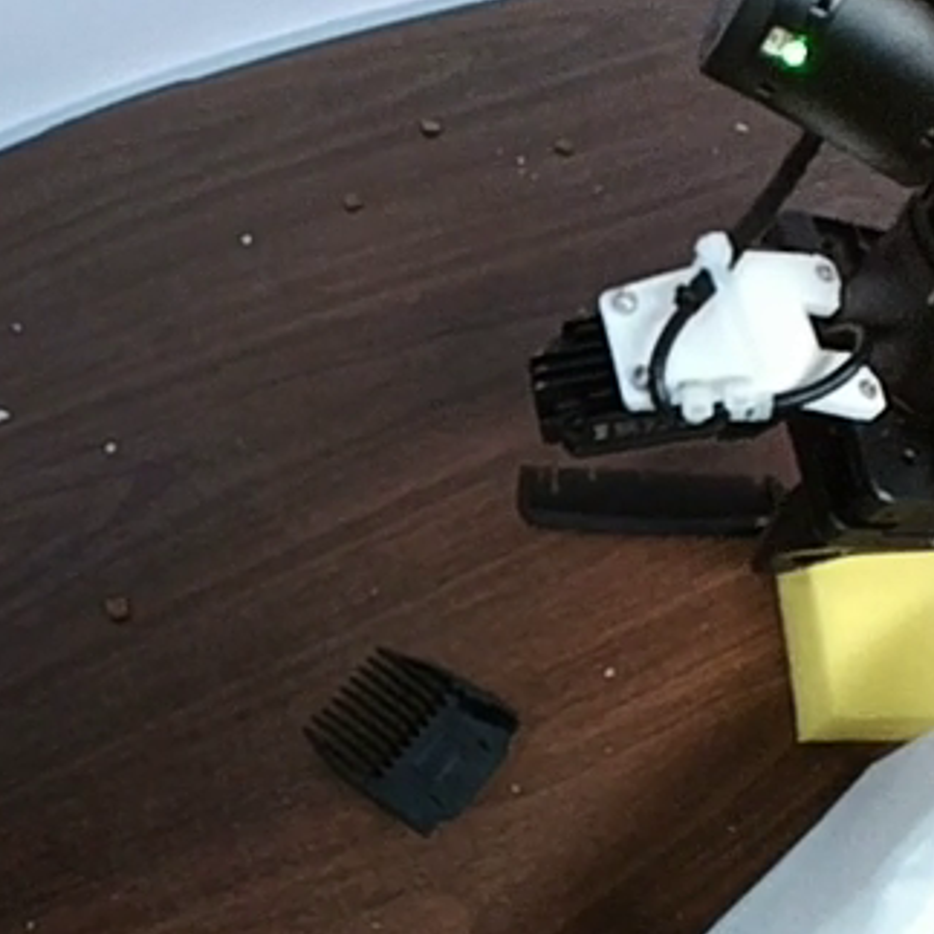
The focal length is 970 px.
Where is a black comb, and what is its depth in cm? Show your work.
Location: (406, 733)
Endpoints: (368, 796), (453, 676)
Apparent span = √((453 − 368)² + (796 − 676)²) = 147 px
True span ≈ 5.1 cm
Distance = focal length × true span / apparent span = 970 × 5.1 / 147 = 33.7 cm
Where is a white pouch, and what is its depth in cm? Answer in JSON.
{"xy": [920, 929], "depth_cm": 20.7}
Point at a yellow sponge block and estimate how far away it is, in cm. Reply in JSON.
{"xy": [883, 637], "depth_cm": 31.0}
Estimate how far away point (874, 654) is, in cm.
30.8
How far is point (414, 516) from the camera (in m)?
0.37
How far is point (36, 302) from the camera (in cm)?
41.5
